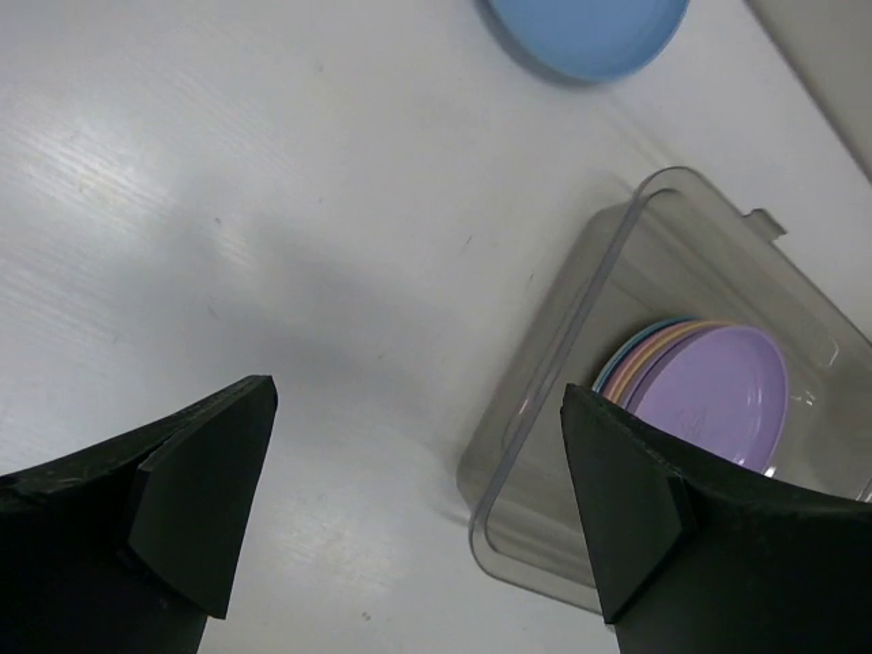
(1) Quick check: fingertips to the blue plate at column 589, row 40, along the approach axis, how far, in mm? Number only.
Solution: 342
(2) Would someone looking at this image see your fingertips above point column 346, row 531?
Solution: yes
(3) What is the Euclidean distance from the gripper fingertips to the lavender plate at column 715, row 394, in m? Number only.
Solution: 0.414
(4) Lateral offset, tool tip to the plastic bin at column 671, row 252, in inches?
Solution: right by 8.5
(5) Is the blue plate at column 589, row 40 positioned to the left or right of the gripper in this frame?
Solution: right
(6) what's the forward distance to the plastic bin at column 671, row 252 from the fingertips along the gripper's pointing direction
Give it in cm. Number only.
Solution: 28.0
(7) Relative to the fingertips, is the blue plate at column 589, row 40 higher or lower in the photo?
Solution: higher
